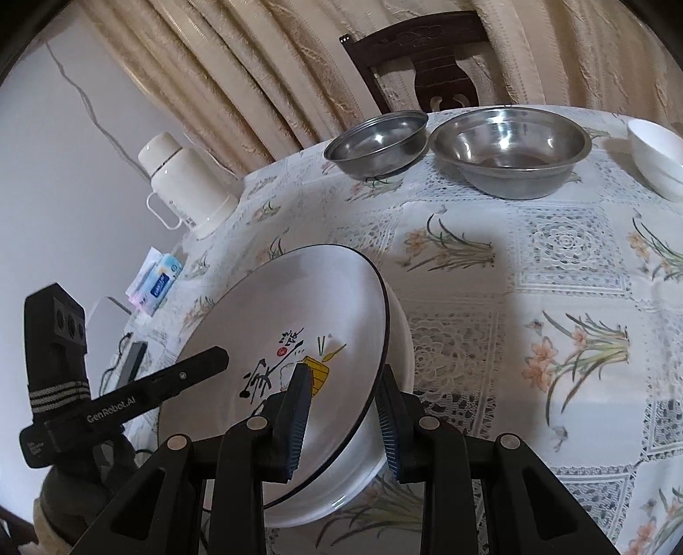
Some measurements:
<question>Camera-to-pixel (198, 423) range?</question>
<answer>154 millimeters</answer>
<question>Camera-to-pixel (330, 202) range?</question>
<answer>345 millimeters</answer>
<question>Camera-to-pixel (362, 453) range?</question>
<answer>89 millimeters</answer>
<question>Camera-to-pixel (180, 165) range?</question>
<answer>436 millimeters</answer>
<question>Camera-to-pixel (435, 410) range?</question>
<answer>134 millimeters</answer>
